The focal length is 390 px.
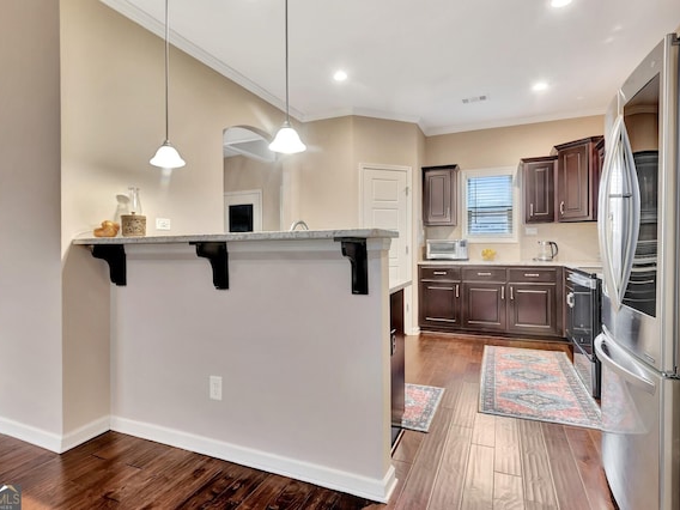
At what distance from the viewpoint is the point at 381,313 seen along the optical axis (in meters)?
1.76

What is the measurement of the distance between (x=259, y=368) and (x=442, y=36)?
296cm

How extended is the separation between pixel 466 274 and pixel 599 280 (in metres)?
1.99

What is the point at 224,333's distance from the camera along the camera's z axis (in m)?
2.13

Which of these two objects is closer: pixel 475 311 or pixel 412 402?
pixel 412 402

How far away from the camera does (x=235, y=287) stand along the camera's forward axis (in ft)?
6.91

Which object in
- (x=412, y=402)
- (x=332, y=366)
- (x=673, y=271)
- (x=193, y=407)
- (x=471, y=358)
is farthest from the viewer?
(x=471, y=358)

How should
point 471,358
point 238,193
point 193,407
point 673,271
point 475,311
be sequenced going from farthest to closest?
point 238,193, point 475,311, point 471,358, point 193,407, point 673,271

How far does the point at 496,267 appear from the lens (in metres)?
4.93

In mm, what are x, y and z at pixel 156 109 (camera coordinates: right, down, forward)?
(-1372, -1085, 2845)

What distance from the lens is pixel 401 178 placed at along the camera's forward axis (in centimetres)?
523

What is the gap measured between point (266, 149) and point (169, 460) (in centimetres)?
501

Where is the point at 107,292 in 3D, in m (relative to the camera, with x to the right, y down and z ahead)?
(-1.52, 0.25, 2.48)

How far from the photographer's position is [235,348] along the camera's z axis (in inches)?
82.9

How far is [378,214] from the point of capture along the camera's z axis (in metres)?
5.11

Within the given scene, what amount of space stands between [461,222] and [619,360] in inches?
165

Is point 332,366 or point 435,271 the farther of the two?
point 435,271

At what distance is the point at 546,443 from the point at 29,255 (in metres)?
3.32

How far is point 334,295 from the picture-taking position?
6.10 feet

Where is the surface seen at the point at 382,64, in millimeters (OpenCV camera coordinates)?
(398, -1804, 3673)

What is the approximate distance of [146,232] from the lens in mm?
2696

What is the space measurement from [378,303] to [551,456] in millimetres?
1411
